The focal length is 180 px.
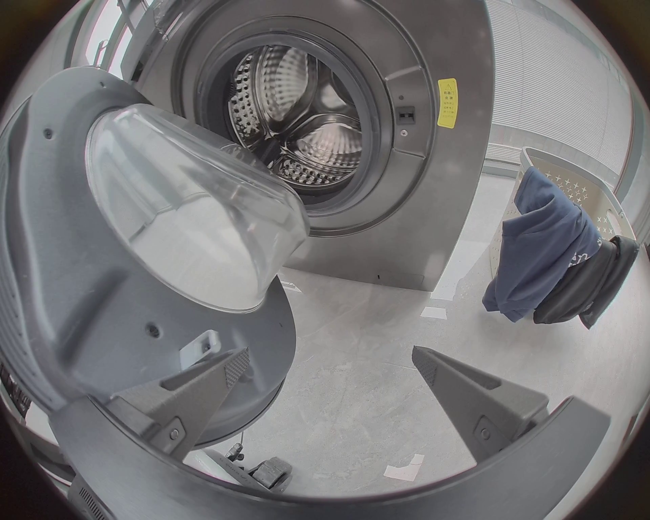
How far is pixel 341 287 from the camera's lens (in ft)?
1.947

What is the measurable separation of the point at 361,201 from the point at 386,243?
4.50 inches

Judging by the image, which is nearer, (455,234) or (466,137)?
(466,137)

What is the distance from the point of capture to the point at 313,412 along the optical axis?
39.3 cm

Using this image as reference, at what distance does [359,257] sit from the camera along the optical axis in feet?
1.454

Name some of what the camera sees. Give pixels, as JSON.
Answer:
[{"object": "glass bowl", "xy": [190, 203]}]

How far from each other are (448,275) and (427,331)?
7.68 inches

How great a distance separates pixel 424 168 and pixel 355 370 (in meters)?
0.489

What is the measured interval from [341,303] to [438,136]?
0.500m

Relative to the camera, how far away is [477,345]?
35.5cm

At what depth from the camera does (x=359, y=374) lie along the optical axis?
42.3 centimetres

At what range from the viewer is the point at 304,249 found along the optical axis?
0.513m

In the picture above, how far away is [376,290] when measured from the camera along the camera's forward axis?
54.8 centimetres

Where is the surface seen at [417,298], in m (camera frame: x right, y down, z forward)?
(0.278, 0.117, 0.491)

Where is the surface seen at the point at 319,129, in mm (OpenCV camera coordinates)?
(-18, -391, 454)

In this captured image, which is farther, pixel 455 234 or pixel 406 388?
pixel 406 388

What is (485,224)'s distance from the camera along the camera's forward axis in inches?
21.15

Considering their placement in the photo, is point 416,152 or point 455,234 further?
point 455,234
